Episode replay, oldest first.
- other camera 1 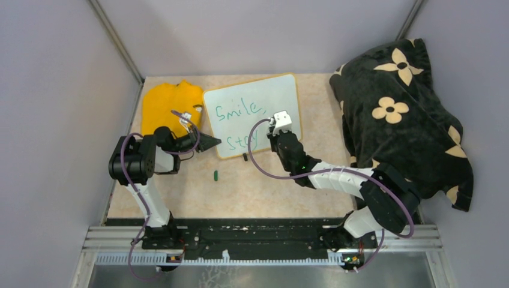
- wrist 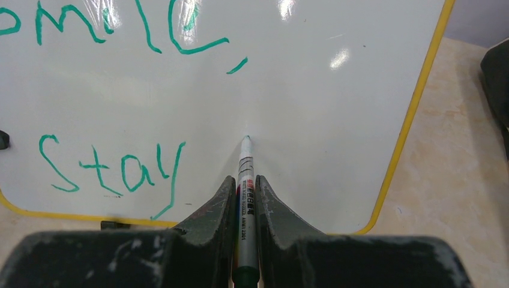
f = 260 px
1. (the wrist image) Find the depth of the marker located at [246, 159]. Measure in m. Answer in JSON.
{"answer_m": 0.174}
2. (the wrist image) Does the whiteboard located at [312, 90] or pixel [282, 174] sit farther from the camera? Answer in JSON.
{"answer": "pixel [282, 174]"}
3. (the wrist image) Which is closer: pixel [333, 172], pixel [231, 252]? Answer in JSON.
{"answer": "pixel [231, 252]"}
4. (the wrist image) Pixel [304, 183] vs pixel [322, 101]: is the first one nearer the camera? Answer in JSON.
{"answer": false}
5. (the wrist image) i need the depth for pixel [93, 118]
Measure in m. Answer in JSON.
{"answer_m": 0.205}
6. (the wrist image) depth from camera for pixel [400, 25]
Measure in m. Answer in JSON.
{"answer_m": 0.174}
